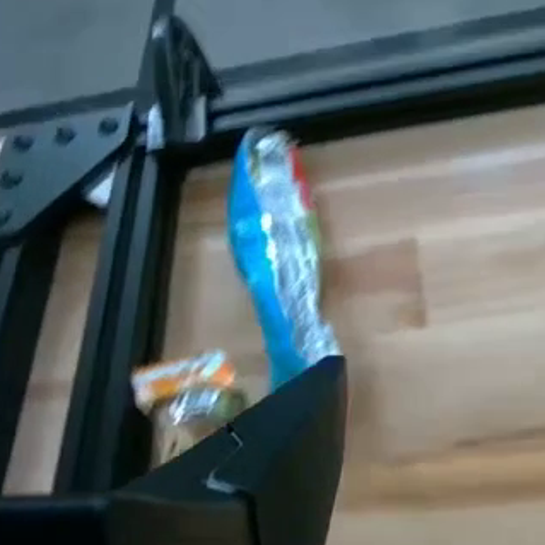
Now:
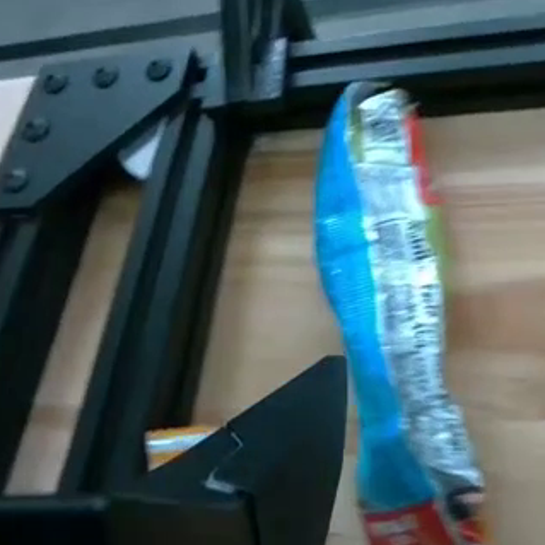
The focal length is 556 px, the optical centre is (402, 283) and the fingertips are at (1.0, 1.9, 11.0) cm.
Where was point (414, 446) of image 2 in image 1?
[301, 353]
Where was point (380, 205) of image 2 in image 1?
[273, 210]
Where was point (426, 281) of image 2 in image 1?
[307, 254]
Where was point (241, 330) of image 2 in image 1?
[190, 302]
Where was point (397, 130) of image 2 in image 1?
[283, 159]
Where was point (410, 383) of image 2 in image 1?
[299, 316]
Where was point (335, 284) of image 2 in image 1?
[246, 263]
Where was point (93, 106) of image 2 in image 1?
[56, 157]
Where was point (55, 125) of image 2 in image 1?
[26, 173]
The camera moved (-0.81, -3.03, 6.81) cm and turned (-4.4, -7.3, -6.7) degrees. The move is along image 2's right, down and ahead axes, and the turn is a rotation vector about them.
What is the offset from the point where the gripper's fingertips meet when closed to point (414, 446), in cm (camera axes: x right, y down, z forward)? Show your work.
Match in image 1: (301, 353)
Lens distortion: small
With the camera's turn undone = (301, 353) rotated by (4.4, 7.3, 6.7) degrees = (368, 301)
Disparity in y = 301 - 446 = -145 px
Pixels from centre = 301 - 283 = 18 px
Depth = (focal length × move down - pixels from centre × move ahead) / disparity = (556 × (-3.03) - 18 × 6.81) / (-145) = (-1684.68 - 122.58) / (-145) = -1807.26 / (-145) = 12.5 cm
Right of the camera = (x - centre x) × depth / focal length = (414 - 402) × 12.5 / 556 = 0.3 cm
Down from the camera = (y - centre y) × depth / focal length = (446 - 283) × 12.5 / 556 = 3.7 cm
Offset = (right, down, depth) - fingertips = (0.3, 3.7, 12.5) - (1.0, 1.9, 11.0) = (-0.7, 1.8, 1.5) cm
Between the fingers? no
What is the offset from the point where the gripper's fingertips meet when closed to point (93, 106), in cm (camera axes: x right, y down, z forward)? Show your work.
Match in image 1: (56, 157)
Lens distortion: small
With the camera's turn undone = (56, 157) rotated by (4.4, 7.3, 6.7) degrees = (159, 87)
Disparity in x = 159 - 93 = 66 px
Pixels from centre = 159 - 402 = -243 px
Depth = (focal length × move right - pixels from centre × move ahead) / disparity = (556 × (-0.81) - (-243) × 6.81) / 66 = (-450.36 - (-1654.83)) / 66 = 1204.47 / 66 = 18.2 cm
Right of the camera ≈ -10.3 cm
Down from the camera ≈ -5.9 cm
Offset = (right, down, depth) - fingertips = (-10.3, -5.9, 18.2) - (1.0, 1.9, 11.0) = (-11.3, -7.8, 7.2) cm
Between the fingers? no
